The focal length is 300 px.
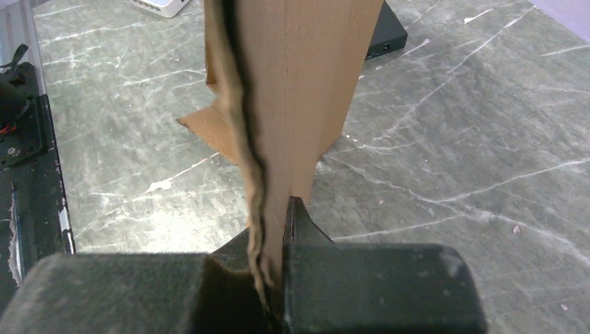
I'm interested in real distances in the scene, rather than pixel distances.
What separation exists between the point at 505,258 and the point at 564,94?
22.8cm

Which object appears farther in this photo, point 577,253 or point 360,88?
point 360,88

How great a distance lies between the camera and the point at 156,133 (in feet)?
1.39

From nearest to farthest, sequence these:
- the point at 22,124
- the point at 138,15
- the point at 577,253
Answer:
the point at 577,253, the point at 22,124, the point at 138,15

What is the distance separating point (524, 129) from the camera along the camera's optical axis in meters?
0.36

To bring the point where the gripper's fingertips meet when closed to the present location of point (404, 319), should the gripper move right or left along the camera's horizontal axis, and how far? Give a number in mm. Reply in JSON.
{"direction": "right", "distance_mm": 16}

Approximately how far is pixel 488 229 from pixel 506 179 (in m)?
0.07

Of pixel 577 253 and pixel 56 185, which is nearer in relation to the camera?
pixel 577 253

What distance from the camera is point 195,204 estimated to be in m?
0.37

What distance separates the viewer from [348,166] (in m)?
0.37

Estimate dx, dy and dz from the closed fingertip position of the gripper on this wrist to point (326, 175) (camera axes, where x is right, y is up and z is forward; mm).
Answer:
(37, 7, 216)

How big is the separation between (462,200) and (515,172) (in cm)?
7.1

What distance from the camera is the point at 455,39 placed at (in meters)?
0.43

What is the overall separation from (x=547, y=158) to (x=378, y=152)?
0.619ft

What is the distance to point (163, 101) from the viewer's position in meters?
0.45

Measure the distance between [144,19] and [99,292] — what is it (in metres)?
0.62

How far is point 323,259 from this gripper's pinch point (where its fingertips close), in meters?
0.12

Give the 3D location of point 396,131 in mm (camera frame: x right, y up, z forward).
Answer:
(121, 43, 377)

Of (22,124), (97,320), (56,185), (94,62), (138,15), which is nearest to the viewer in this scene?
(97,320)

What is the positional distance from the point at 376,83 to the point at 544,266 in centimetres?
27.9

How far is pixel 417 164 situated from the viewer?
357mm

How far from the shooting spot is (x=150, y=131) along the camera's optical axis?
0.42 metres

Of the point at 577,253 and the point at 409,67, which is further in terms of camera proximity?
the point at 409,67

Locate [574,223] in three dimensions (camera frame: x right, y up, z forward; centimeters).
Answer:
(28.4, -5.9, 30.9)

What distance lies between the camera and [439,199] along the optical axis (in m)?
0.34

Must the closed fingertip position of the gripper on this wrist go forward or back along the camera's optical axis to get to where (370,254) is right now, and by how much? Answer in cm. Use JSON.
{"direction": "back", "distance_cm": 11.6}

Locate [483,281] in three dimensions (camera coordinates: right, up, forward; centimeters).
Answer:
(18.3, -11.5, 29.8)
